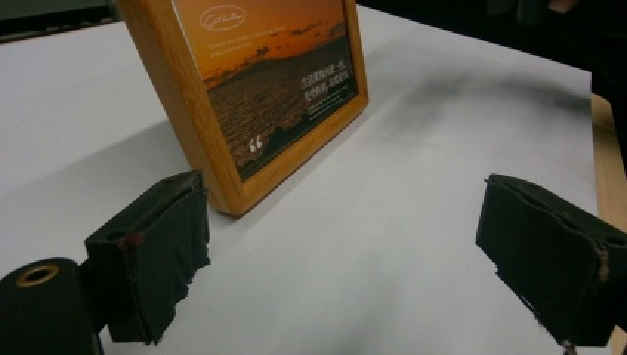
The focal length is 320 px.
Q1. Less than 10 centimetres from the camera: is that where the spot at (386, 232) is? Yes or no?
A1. No

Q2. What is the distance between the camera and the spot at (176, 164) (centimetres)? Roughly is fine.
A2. 21 centimetres

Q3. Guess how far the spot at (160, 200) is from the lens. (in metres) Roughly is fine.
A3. 0.08 metres

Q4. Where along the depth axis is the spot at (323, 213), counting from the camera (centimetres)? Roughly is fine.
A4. 19 centimetres

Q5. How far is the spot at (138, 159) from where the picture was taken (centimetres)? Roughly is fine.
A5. 21 centimetres

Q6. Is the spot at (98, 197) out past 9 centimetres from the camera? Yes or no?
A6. Yes

